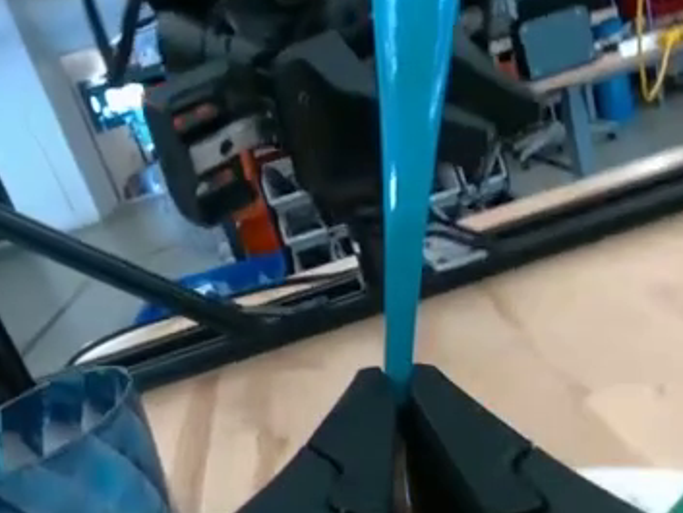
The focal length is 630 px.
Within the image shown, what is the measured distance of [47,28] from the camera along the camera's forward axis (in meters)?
4.785

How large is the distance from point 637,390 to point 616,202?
283 millimetres

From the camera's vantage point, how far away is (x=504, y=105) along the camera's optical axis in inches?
9.33

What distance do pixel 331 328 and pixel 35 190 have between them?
5.019m

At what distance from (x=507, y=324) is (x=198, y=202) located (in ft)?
0.978

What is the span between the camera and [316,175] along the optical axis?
0.253 m

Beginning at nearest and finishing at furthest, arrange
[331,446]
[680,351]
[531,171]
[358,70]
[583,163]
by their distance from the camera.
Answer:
[331,446] → [358,70] → [680,351] → [583,163] → [531,171]

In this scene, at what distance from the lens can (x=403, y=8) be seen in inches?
3.18

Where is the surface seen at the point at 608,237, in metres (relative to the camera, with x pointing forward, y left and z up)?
(0.563, -0.238, 0.017)

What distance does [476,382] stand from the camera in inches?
16.09

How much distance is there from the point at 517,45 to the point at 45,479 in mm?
2181

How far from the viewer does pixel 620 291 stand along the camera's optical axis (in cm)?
46.6

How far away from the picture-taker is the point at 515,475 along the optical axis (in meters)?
0.066

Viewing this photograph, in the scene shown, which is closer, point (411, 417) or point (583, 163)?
point (411, 417)

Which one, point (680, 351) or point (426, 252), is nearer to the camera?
point (680, 351)

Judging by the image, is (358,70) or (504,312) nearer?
(358,70)

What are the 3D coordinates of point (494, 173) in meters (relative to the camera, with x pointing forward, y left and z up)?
(2.192, -0.527, 0.286)

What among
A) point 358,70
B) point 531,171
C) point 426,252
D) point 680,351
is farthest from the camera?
point 531,171

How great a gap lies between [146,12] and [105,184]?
5.116m

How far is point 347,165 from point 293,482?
196 millimetres

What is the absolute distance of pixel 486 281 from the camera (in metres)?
0.554

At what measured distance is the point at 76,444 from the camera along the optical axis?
0.256 meters

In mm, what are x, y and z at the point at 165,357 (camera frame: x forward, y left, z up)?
(563, 160, -92)
